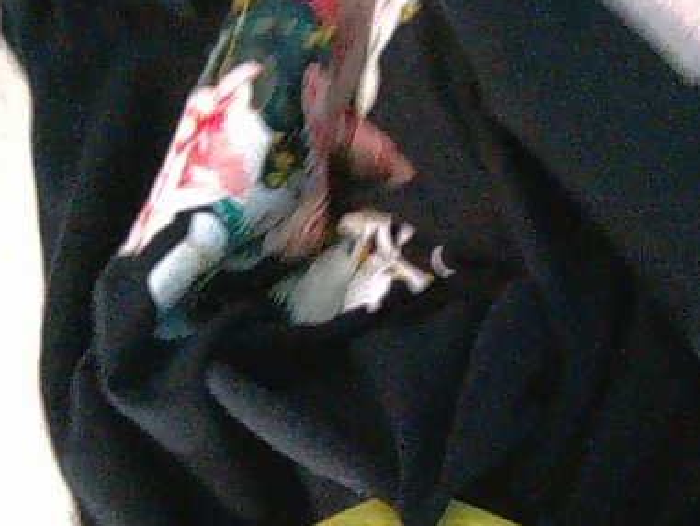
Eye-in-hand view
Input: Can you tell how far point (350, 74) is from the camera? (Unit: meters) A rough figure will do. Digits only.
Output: 0.21
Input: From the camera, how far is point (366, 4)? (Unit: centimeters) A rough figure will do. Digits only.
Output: 22
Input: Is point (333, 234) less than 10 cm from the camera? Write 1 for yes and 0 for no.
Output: 0
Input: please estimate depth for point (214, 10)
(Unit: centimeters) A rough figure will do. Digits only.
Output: 31
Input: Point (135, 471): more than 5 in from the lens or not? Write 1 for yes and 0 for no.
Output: 1
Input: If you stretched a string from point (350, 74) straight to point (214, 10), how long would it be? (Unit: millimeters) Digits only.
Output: 126
